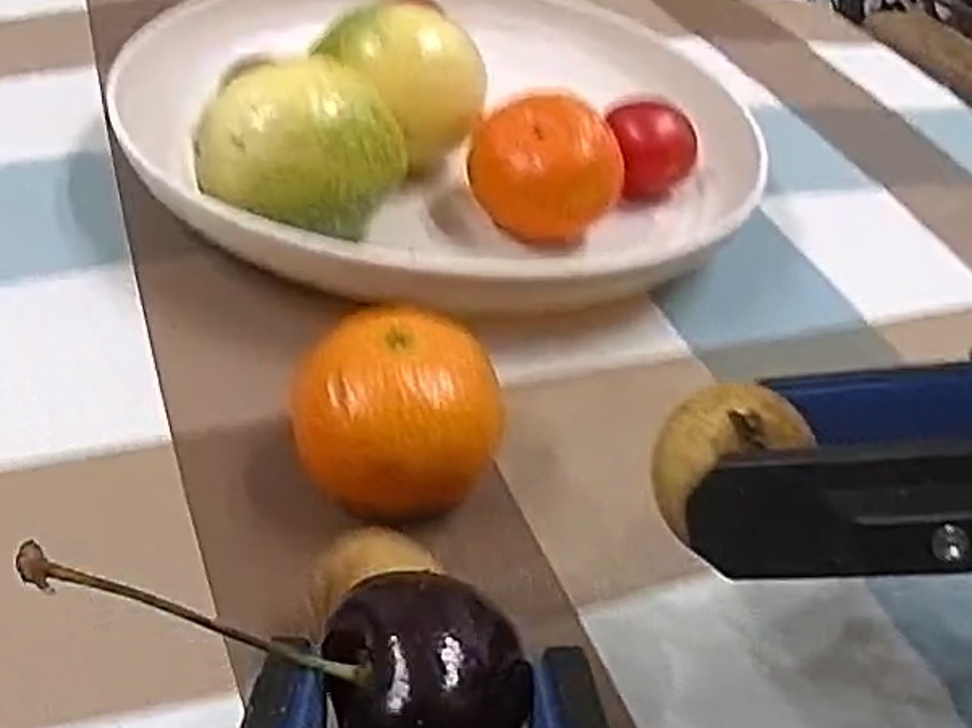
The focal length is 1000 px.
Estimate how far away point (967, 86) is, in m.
1.30
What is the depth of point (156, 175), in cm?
23.1
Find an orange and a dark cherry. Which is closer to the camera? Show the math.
Orange: pixel (393, 403), depth ~ 17.8 cm
Dark cherry: pixel (439, 696), depth ~ 11.1 cm
Comparison: 11.1 < 17.8
Closer to the camera: dark cherry
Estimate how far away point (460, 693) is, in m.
0.11
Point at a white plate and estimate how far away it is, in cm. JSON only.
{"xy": [618, 68], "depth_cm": 34.0}
